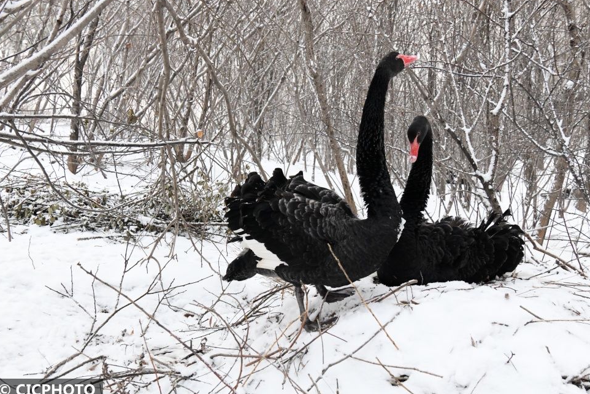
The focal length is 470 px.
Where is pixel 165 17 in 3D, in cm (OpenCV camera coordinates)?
(-198, -275, 722)

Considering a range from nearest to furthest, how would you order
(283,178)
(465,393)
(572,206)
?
(465,393) → (283,178) → (572,206)

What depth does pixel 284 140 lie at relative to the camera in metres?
10.9

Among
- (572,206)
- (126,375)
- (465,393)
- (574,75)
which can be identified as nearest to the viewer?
(465,393)

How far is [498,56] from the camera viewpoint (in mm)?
5611

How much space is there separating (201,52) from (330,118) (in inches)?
125

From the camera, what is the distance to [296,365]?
2.81 meters

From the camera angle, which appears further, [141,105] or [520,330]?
[141,105]

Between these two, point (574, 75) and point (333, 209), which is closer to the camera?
point (333, 209)

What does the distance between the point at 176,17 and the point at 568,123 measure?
15.7 feet

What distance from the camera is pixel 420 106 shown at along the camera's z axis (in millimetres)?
6963

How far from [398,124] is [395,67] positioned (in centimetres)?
395

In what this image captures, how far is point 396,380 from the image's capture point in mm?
2371

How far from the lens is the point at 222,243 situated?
6.61m

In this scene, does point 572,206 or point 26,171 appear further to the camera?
point 572,206

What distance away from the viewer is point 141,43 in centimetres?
797

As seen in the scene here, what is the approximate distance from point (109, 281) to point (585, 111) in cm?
553

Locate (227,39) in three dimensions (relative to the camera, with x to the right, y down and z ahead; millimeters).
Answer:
(-937, -2176, 6515)

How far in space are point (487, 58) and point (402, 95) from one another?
2633 millimetres

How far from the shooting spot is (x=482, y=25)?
558 cm

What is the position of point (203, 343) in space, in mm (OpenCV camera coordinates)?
(-669, 1075, 3468)

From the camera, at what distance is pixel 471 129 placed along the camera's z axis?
15.2 feet

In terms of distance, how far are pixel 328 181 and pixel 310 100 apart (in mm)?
2495
